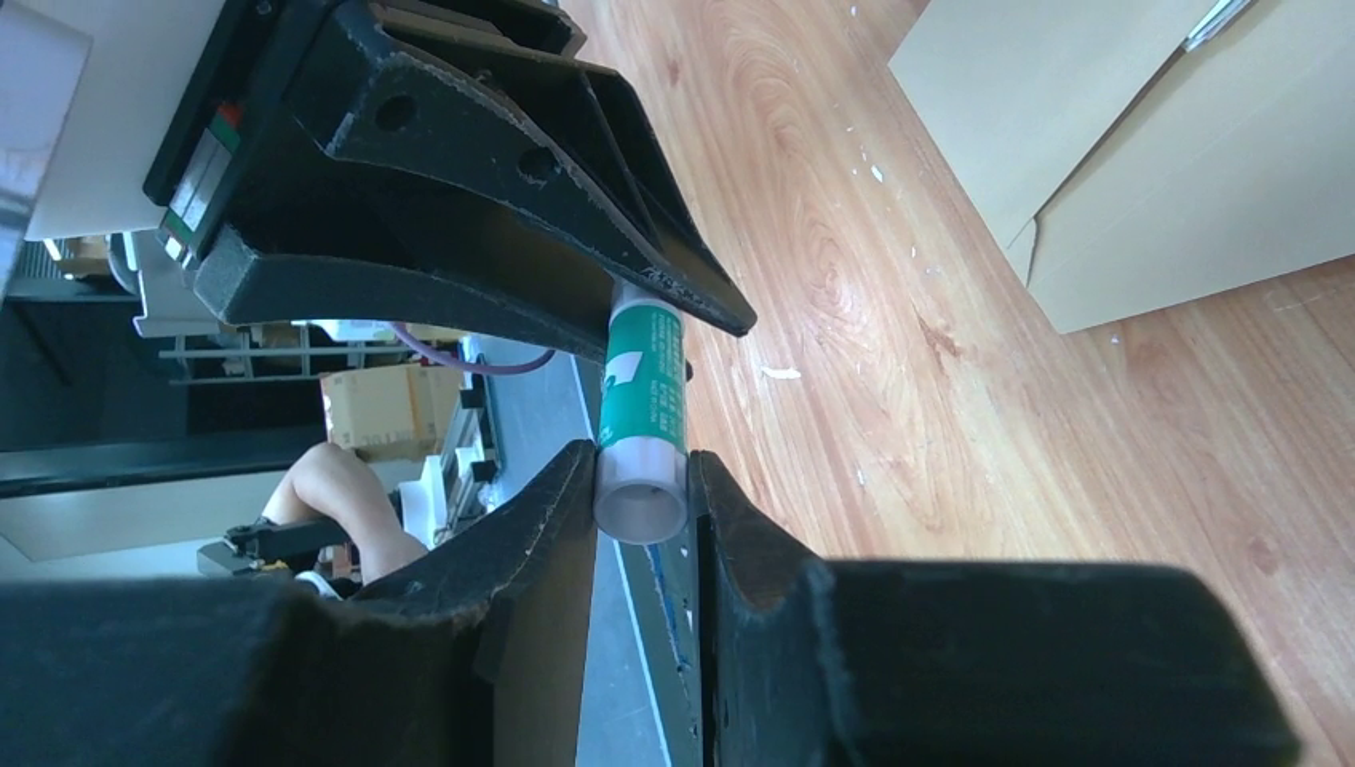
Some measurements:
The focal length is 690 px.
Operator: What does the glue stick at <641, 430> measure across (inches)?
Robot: 0.7 inches
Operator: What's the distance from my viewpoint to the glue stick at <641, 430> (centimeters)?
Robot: 13.6 centimeters
